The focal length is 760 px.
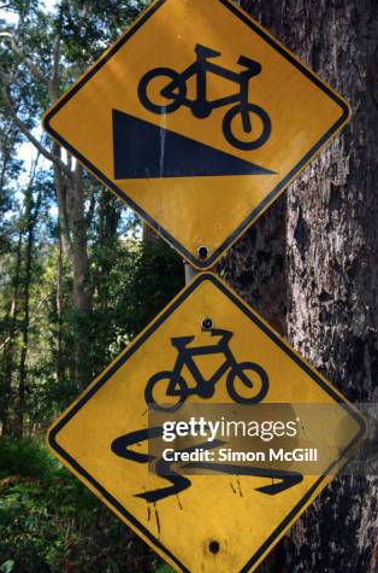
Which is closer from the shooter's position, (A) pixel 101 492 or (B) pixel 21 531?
(A) pixel 101 492

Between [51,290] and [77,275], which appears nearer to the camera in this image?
[77,275]

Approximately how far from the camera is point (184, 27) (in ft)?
8.14

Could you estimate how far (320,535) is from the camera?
2797 millimetres

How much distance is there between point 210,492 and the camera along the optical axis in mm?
2260

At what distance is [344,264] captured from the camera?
2.91m

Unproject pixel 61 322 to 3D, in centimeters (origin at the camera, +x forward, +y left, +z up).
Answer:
(1743, 291, -83)

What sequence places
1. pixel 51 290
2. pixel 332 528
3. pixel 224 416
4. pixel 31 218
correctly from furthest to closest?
pixel 51 290, pixel 31 218, pixel 332 528, pixel 224 416

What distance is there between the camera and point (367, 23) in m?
3.05

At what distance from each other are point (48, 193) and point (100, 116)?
2753 centimetres

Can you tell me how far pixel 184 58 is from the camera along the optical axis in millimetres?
2473

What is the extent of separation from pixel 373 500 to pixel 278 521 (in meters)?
0.55

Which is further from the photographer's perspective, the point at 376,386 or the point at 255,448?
the point at 376,386

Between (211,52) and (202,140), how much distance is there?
296mm

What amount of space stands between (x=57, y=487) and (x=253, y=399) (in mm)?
4731

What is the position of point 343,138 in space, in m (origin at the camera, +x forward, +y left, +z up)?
(3.02, -0.61, 0.59)

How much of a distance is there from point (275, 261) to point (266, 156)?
2.34 meters

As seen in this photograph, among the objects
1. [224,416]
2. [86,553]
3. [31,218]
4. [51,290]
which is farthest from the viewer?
[51,290]

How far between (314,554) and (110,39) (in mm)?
13270

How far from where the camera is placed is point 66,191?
27.1 metres

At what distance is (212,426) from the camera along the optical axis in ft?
7.50

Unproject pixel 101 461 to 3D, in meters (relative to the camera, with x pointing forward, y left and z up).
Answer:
(2.30, 0.27, -0.53)

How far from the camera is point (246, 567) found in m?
2.22
